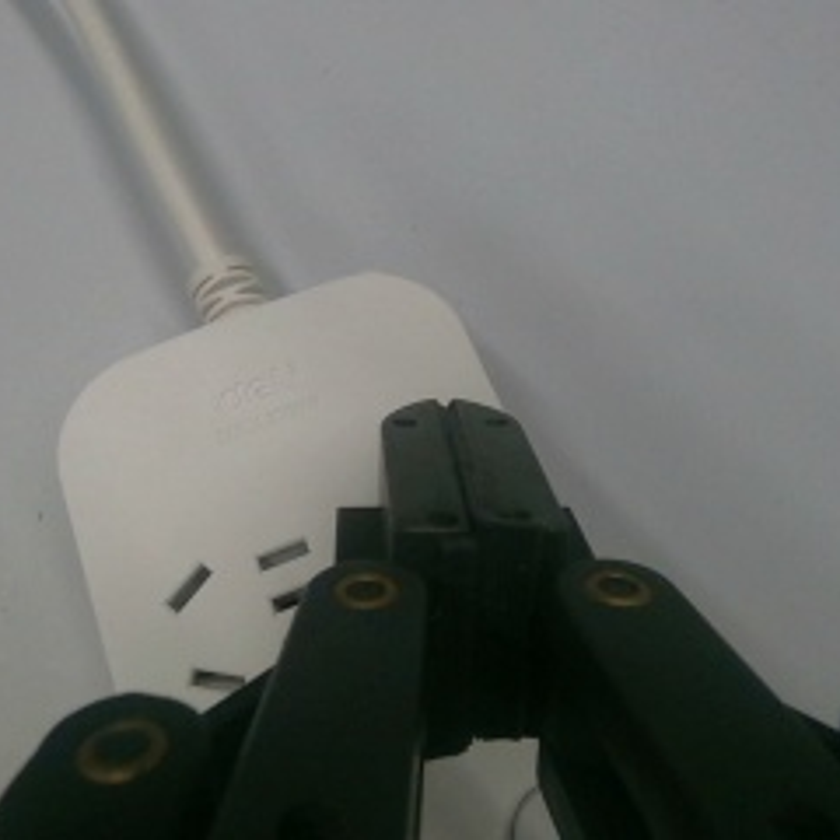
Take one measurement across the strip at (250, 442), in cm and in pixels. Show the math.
True size ≈ 7.0 cm
Edge pixels: (94, 621), (397, 276)
Size in the image = sqrt((397 - 94)^2 + (621 - 276)^2) = 459 px
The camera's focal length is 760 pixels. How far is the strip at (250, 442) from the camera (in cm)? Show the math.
Distance = focal length * true size / size in the image = 760 * 7.0 / 459 = 11.6 cm
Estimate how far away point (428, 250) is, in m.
0.162
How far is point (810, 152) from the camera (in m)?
0.165
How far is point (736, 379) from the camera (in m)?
0.149
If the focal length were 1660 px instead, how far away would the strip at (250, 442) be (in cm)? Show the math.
Distance = focal length * true size / size in the image = 1660 * 7.0 / 459 = 25.3 cm
